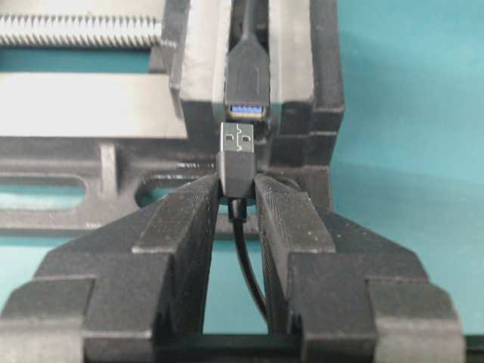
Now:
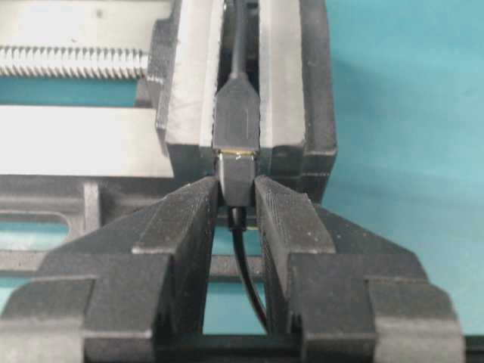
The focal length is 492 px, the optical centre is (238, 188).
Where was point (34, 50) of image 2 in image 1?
[53, 19]
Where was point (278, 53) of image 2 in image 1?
[287, 16]
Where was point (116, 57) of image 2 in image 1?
[131, 25]
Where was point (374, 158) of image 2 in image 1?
[382, 124]
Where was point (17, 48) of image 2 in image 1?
[36, 17]
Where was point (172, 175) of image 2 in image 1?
[185, 137]
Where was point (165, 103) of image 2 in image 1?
[179, 65]
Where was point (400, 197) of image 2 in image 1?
[407, 160]
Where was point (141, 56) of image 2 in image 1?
[154, 23]
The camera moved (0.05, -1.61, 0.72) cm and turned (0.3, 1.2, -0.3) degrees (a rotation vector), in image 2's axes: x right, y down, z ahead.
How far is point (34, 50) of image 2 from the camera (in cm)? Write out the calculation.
Same point in image 1: (53, 19)
Lens distortion: small
Corrected for the turn = (53, 19) rotated by (-0.3, -1.2, 0.3) degrees = (42, 20)
Parallax in y = 20 − 50 = -30 px
Pixels from centre = 20 − 188 = -168 px
Depth = (focal length × move down − pixels from centre × move ahead) / parallax = (492 × (-1.61) − (-168) × 0.72) / (-30) = (-792.12 − (-120.96)) / (-30) = -671.16 / (-30) = 22.4 cm
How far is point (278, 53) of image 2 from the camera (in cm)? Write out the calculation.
Same point in image 1: (287, 16)
Lens distortion: small
Corrected for the turn = (287, 16) rotated by (-0.3, -1.2, 0.3) degrees = (277, 19)
Parallax in y = 19 − 53 = -34 px
Pixels from centre = 19 − 188 = -169 px
Depth = (focal length × move down − pixels from centre × move ahead) / parallax = (492 × (-1.61) − (-169) × 0.72) / (-34) = (-792.12 − (-121.68)) / (-34) = -670.44 / (-34) = 19.7 cm
